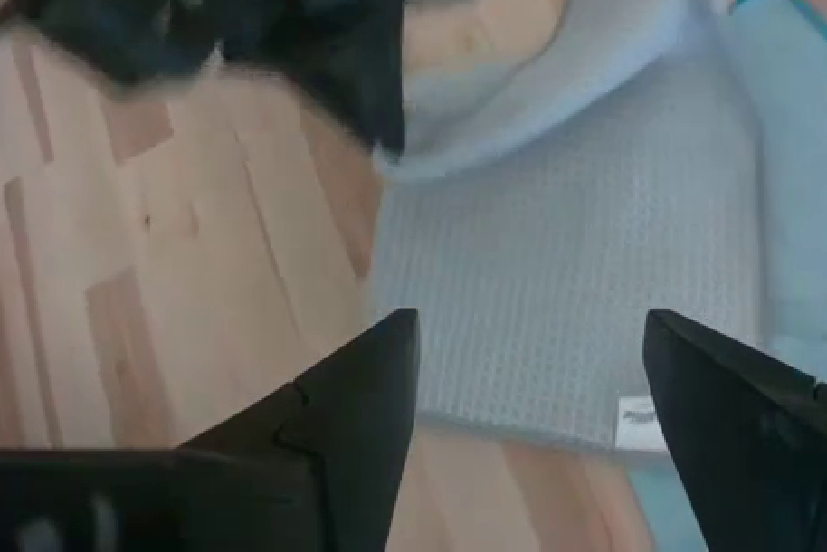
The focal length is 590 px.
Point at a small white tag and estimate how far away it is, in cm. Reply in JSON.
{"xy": [637, 431], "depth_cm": 30.4}
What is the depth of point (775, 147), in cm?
32.3
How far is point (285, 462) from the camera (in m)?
0.055
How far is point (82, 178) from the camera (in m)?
0.402
